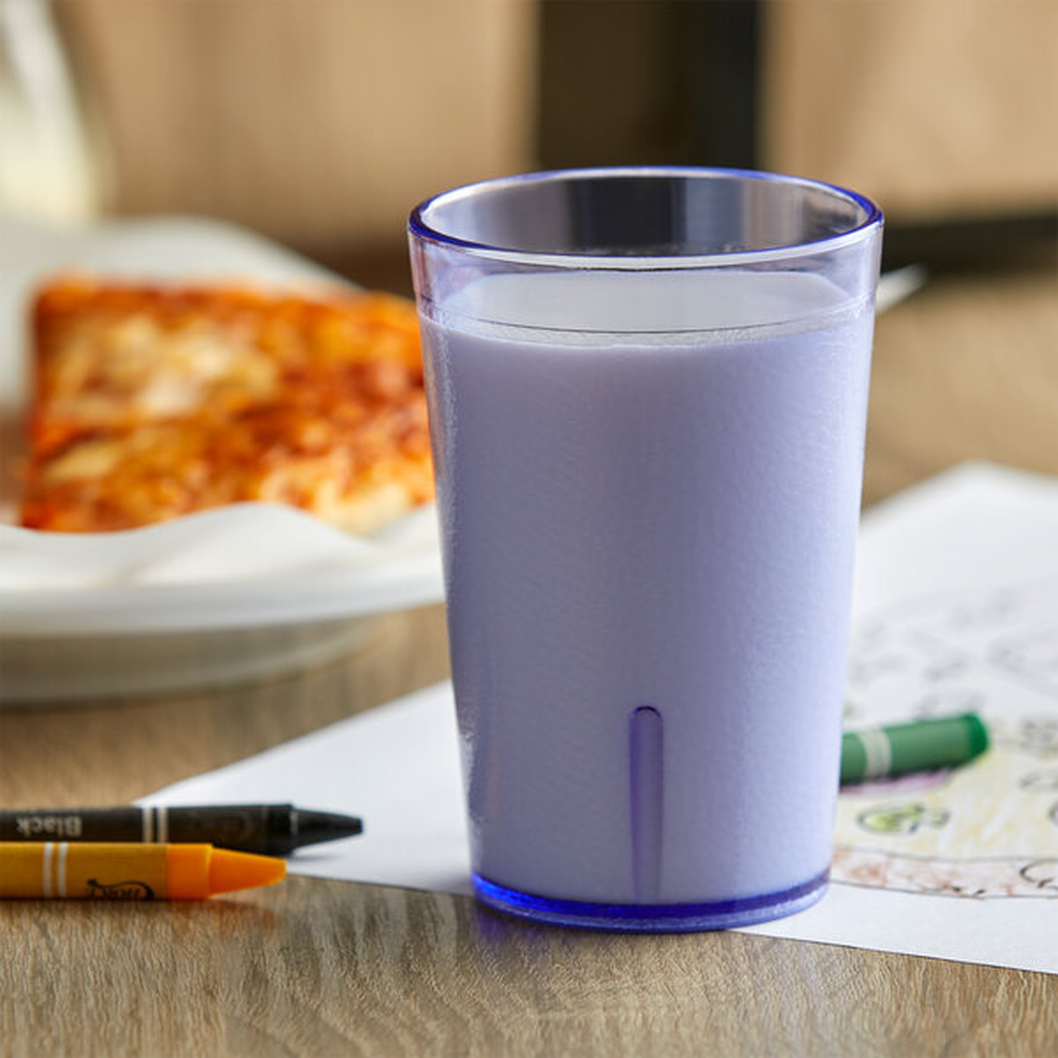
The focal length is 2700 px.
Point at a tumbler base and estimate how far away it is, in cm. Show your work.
Location: (653, 912)
Endpoints: (484, 901), (822, 894)
Size in the image = sqrt((822 - 484)^2 + (901 - 894)^2) = 338 px
True size: about 4.9 cm
Depth = focal length * true size / size in the image = 2700 * 4.9 / 338 = 39.1 cm
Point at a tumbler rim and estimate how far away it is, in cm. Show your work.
Location: (644, 261)
Endpoints: (408, 219), (884, 219)
Size in the image = 884 - 408 = 476 px
True size: about 6.6 cm
Depth = focal length * true size / size in the image = 2700 * 6.6 / 476 = 37.4 cm
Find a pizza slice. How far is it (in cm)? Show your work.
Location: (223, 406)
Endpoints: (32, 402), (424, 406)
Size in the image = sqrt((424 - 32)^2 + (406 - 402)^2) = 392 px
True size: about 8.5 cm
Depth = focal length * true size / size in the image = 2700 * 8.5 / 392 = 58.5 cm
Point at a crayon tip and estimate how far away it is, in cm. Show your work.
Location: (242, 870)
Endpoints: (210, 871), (284, 870)
Size in the image = sqrt((284 - 210)^2 + (871 - 870)^2) = 74 px
True size: about 1.1 cm
Depth = focal length * true size / size in the image = 2700 * 1.1 / 74 = 40.1 cm
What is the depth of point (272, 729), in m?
0.478
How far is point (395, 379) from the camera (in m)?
0.597
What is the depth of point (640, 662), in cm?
37.7
